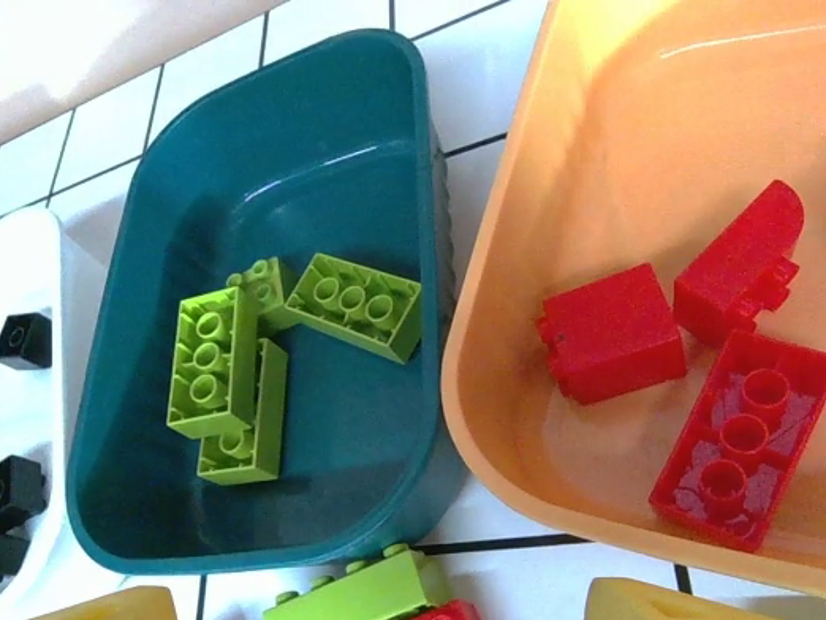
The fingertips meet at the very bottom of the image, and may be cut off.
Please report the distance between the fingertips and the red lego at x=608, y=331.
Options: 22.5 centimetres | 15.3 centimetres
15.3 centimetres
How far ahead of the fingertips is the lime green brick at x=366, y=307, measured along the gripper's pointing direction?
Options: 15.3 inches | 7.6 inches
7.6 inches
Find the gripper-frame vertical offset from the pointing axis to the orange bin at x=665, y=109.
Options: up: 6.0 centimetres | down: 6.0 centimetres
up: 6.0 centimetres
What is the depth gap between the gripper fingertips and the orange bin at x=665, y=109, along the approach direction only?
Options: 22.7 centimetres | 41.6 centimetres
22.7 centimetres
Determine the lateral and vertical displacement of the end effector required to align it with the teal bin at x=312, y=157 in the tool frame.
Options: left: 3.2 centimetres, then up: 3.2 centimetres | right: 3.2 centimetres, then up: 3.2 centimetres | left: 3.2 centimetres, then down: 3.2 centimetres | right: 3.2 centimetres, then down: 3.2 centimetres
left: 3.2 centimetres, then up: 3.2 centimetres
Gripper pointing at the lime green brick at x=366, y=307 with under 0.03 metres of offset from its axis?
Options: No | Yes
Yes
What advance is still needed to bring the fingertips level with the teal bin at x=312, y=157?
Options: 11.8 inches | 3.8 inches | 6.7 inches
11.8 inches
